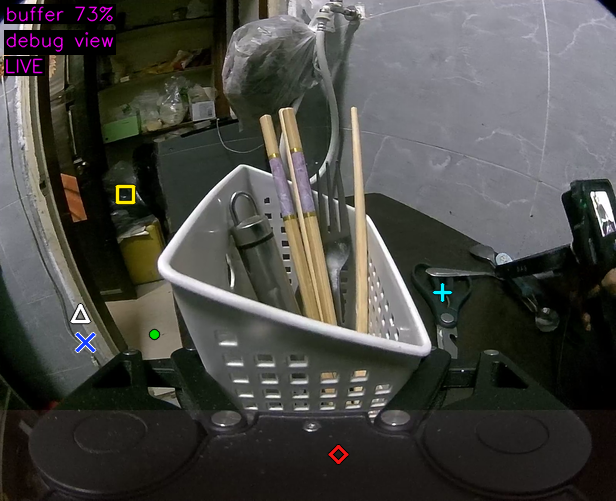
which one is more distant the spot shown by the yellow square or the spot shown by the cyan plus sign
the spot shown by the yellow square
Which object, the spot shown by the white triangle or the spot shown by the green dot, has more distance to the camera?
the spot shown by the green dot
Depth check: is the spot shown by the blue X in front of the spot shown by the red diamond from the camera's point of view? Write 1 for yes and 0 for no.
0
